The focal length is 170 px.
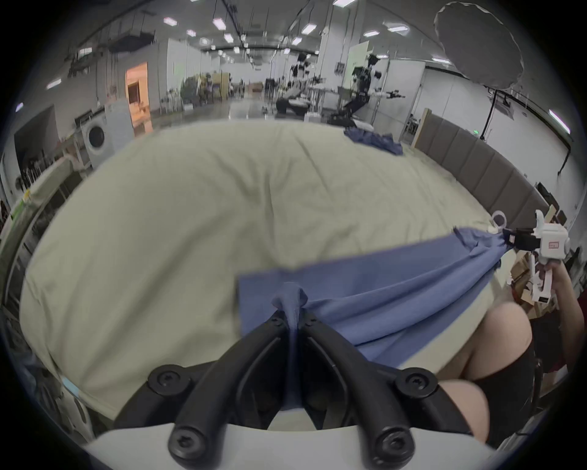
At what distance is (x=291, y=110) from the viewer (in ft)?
10.620

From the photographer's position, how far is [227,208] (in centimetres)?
26.8

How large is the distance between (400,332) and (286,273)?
0.153 meters

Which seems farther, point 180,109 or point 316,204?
point 180,109

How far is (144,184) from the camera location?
0.974ft

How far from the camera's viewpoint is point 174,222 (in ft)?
0.766

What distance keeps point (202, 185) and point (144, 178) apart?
0.195m

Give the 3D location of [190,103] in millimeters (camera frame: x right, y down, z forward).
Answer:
(-3545, -4557, 4148)

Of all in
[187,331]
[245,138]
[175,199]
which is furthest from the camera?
[245,138]

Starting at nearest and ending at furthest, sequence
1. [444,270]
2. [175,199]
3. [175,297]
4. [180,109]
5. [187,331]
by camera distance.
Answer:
[187,331], [175,297], [444,270], [175,199], [180,109]

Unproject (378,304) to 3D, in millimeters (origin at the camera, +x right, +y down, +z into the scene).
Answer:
(93, 76, 166)

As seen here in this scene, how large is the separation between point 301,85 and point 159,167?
4.105 m

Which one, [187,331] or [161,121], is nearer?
[187,331]

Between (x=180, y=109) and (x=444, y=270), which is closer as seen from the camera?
(x=444, y=270)

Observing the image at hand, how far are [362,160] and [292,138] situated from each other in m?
0.269

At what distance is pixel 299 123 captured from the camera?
81.8cm

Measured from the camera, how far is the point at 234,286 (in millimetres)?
183

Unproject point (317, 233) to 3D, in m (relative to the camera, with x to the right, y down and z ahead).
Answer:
(0.036, -0.004, 0.257)

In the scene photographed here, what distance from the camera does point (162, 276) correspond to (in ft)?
0.560

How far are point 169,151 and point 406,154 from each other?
3.702ft

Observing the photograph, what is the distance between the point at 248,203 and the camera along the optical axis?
0.282 m

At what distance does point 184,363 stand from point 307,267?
6.97 inches

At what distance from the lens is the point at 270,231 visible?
246 millimetres
